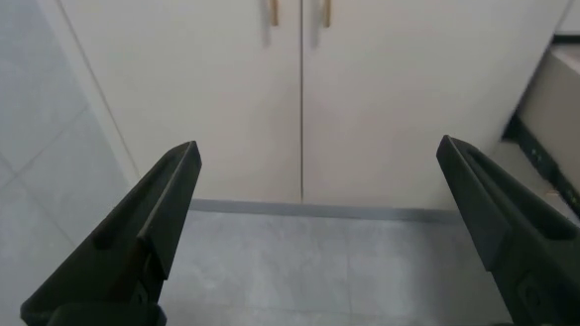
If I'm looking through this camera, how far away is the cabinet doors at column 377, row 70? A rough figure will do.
Its depth is about 22 inches.
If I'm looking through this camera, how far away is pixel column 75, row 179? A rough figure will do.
Its depth is about 25 inches.
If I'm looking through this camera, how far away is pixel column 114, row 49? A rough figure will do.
Its depth is about 23 inches.
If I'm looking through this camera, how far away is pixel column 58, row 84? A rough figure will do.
Its depth is about 23 inches.
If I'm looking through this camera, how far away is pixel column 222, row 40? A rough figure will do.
Its depth is about 22 inches.
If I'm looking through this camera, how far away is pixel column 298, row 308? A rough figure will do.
Its depth is about 29 inches.
